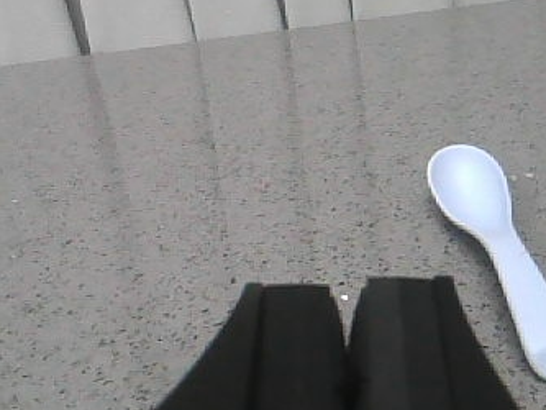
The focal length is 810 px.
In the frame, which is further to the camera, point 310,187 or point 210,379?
point 310,187

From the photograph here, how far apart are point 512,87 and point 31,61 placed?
0.436m

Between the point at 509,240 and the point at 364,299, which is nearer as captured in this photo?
the point at 364,299

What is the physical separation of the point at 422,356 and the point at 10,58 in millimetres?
711

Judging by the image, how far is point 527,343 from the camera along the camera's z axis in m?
0.281

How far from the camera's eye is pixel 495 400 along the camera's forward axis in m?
0.085

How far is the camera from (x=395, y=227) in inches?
15.08

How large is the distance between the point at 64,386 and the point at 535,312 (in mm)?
177

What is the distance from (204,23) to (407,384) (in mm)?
657

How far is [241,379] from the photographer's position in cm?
8.8

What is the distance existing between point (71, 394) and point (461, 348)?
0.248 metres

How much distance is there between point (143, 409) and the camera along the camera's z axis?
0.303 m

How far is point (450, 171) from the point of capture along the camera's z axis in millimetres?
385

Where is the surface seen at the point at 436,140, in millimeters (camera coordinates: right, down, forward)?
(95, -37, 462)

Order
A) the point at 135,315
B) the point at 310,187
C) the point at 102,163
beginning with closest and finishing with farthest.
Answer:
the point at 135,315 → the point at 310,187 → the point at 102,163

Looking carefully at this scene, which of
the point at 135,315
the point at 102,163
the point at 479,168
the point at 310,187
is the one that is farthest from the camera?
the point at 102,163

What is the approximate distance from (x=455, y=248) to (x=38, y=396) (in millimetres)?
179

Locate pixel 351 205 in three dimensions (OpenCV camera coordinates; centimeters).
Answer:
(3.9, 0.1, 40.8)

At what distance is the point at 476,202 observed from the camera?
0.362 meters

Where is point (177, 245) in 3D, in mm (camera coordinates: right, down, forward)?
(-46, 19, 402)

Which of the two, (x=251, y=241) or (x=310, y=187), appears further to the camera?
(x=310, y=187)

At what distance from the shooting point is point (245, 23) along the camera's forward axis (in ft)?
2.348

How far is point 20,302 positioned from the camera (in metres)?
0.380
